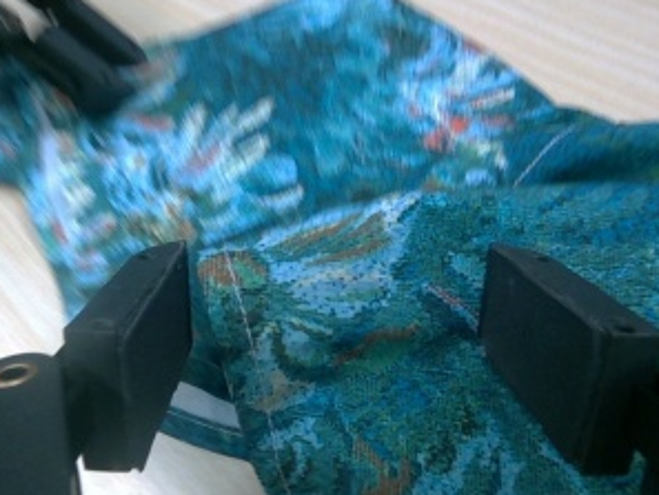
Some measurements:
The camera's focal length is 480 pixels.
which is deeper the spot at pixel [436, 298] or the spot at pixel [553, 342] spot at pixel [436, 298]
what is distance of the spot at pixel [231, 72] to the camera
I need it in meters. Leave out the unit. 0.193
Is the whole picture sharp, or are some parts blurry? Some parts are blurry, especially toward the top left, and the image looks a bit grainy overall.
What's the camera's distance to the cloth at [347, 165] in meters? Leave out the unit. 0.178
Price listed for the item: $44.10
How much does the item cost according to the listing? The item is listed at $44.10.
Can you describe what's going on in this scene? A teal fabric item with a colourful, painterly pattern lies crumpled and folded on a pale wood-look surface. Black gripper fingers reach in from the left and right, on either side of part of the fabric. Another dark object is partly visible in the top left corner.
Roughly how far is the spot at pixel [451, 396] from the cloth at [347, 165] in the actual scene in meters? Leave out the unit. 0.091
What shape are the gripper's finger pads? Blocky and roughly rectangular
